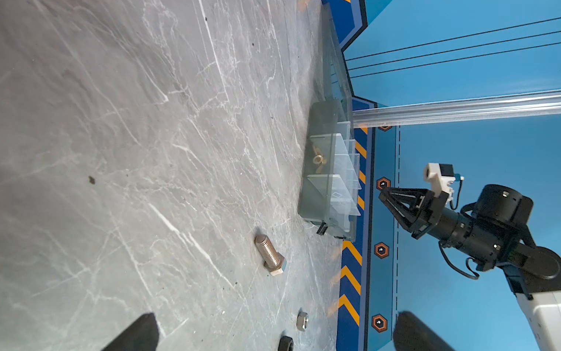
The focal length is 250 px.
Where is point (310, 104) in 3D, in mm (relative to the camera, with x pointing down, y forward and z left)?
(-116, 442, -52)

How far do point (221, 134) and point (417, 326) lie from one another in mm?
187

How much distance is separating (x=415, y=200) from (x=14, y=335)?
53.2cm

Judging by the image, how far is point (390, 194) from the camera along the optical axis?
50.2 cm

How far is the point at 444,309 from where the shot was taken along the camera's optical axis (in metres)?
0.678

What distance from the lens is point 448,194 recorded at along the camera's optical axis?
449 millimetres

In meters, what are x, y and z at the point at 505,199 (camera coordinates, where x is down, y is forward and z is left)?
(0.039, 0.431, -0.387)

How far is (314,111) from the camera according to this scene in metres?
0.435

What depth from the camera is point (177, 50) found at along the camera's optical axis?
6.93 inches

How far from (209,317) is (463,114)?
2.787 feet

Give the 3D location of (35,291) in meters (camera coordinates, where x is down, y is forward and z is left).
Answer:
(0.047, 0.105, 0.107)

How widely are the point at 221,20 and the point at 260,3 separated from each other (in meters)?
0.087

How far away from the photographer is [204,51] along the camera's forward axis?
7.91 inches

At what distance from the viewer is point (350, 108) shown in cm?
74.7

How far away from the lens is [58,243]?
11.2 cm

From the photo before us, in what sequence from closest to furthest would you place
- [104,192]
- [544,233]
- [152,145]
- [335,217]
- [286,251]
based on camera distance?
[104,192]
[152,145]
[286,251]
[335,217]
[544,233]

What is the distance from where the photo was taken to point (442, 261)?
27.77 inches

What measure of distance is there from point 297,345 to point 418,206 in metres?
0.319

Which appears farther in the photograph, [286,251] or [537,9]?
[537,9]

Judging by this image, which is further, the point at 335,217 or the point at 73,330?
the point at 335,217

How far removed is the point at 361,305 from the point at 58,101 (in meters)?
0.836

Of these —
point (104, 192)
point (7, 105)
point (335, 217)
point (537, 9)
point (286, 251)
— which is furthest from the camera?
point (537, 9)
